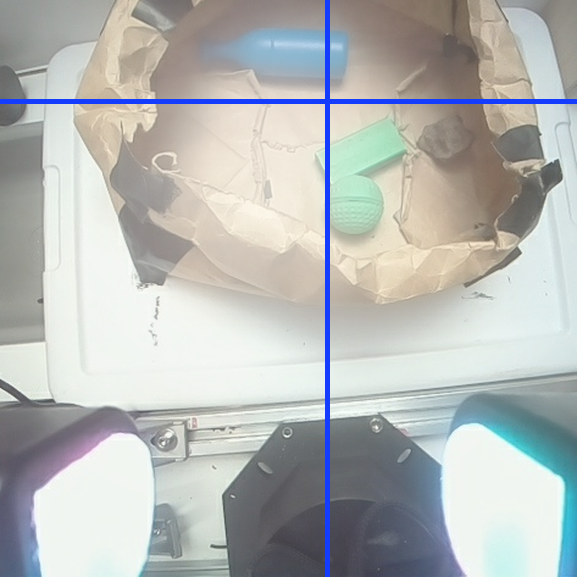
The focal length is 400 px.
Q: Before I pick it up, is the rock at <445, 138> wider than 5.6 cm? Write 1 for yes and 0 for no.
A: 0
